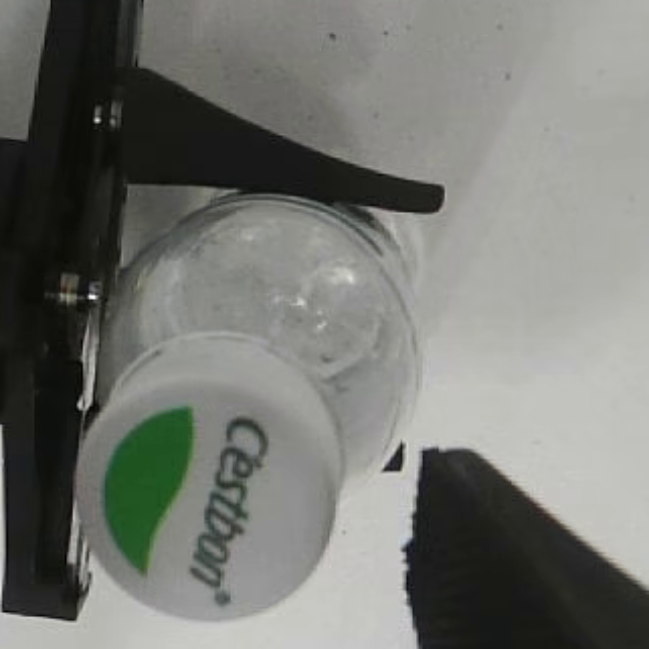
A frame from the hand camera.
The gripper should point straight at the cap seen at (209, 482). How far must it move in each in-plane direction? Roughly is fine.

Right by 0 centimetres, up by 1 centimetre.

